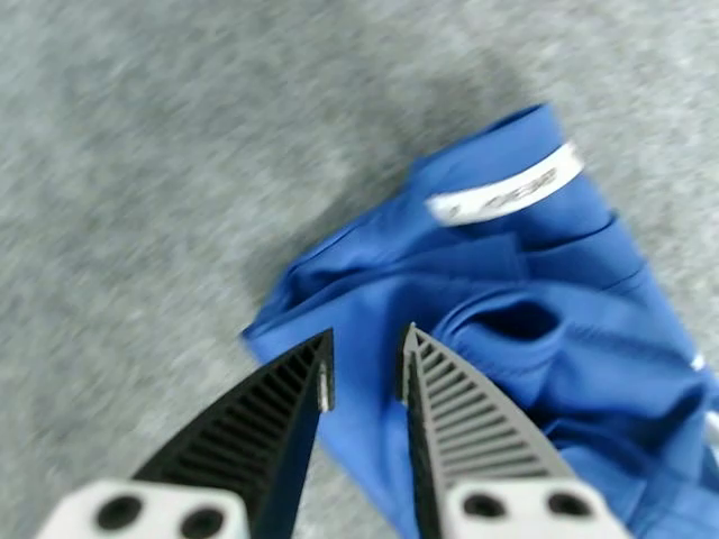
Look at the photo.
Depth estimate for the surface at (53, 337), please. Round it. 17 cm
From where the camera sits, does the surface at (665, 354) lie nearer than the surface at (388, 69)? yes
How far does the surface at (54, 330) lie from the point of view of this shot? Round it. 17 cm
From this vantage point, how far off is the surface at (644, 511)? Round it. 15 cm
Not the pixel distance, the real one: how far is the surface at (53, 337) from the surface at (665, 354)? Round it. 20 cm
How far off is the surface at (121, 438) from whoever took this picture? Round it. 17 cm
